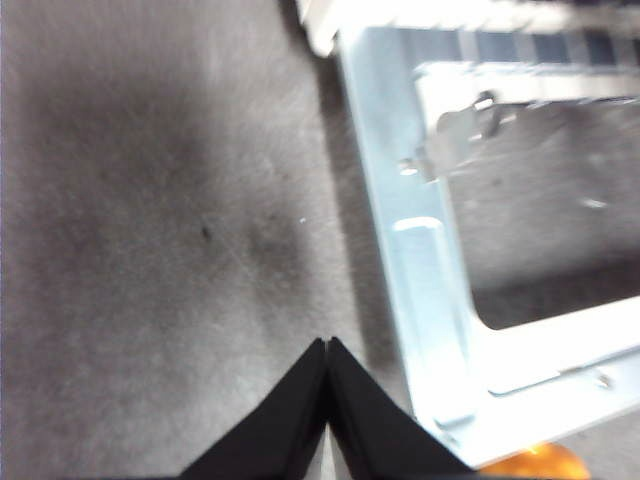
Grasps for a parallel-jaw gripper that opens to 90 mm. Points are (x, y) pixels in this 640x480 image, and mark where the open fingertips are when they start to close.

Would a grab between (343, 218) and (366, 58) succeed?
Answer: No

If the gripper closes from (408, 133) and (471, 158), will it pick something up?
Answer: Yes

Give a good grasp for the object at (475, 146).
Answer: [[382, 122], [494, 166]]

